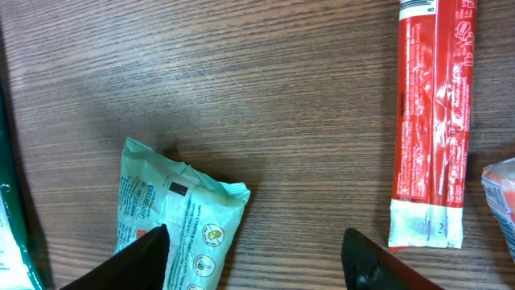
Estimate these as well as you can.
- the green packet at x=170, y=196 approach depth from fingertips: 4.5 centimeters
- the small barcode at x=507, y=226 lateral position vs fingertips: right: 10.7 centimeters
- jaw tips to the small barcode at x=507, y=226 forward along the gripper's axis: 1.4 centimeters
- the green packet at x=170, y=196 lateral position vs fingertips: left: 4.6 centimeters
